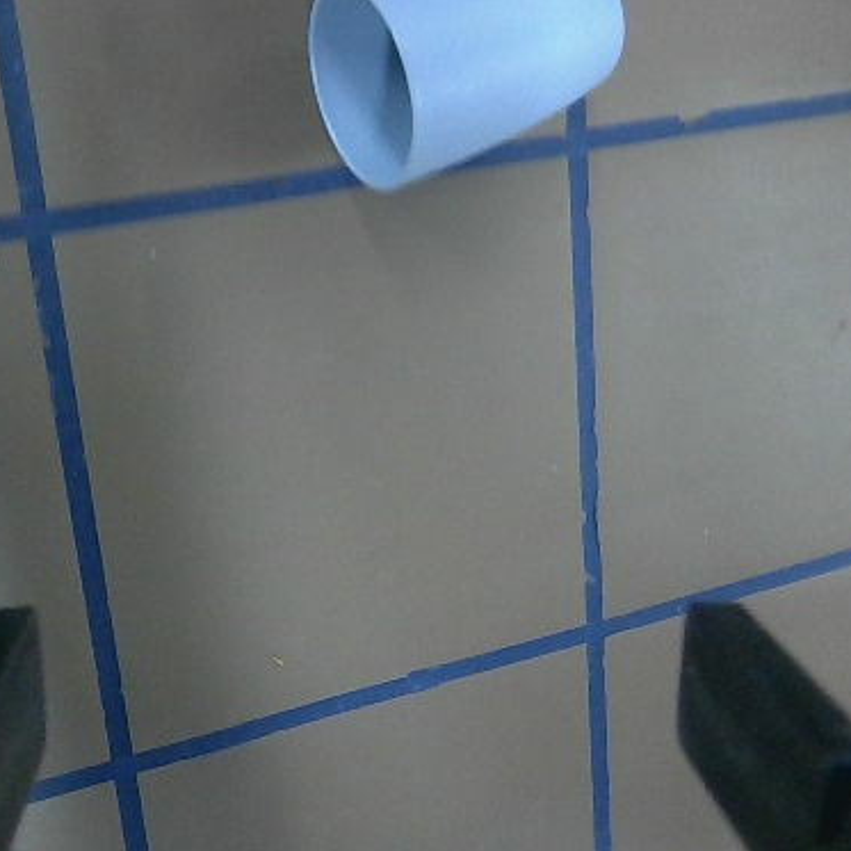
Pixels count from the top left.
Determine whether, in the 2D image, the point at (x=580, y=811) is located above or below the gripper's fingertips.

below

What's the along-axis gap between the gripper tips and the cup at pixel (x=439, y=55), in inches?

about 9.6 inches

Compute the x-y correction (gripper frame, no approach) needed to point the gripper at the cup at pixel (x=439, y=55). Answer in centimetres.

right by 3.8 centimetres, up by 9.8 centimetres

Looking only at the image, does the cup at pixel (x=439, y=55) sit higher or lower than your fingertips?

higher

